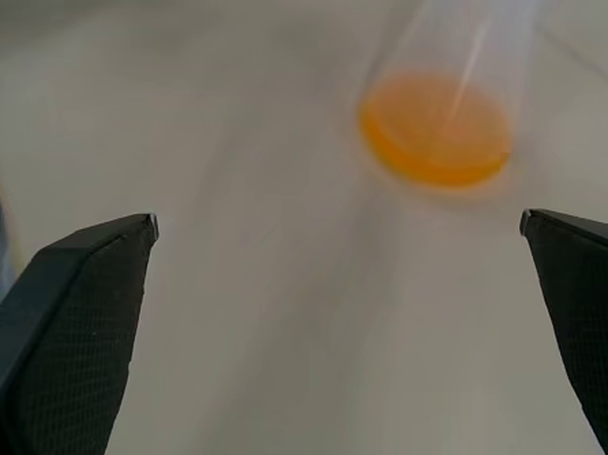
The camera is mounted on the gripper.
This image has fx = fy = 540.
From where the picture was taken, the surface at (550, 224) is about 93 millimeters away.
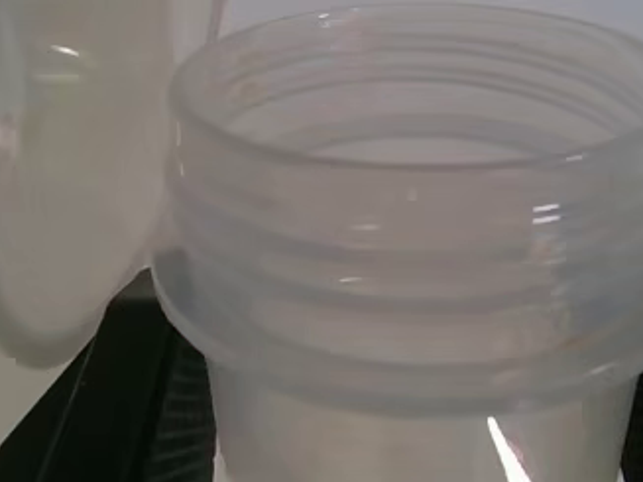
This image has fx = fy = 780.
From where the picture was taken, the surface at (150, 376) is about 67 millimeters away.
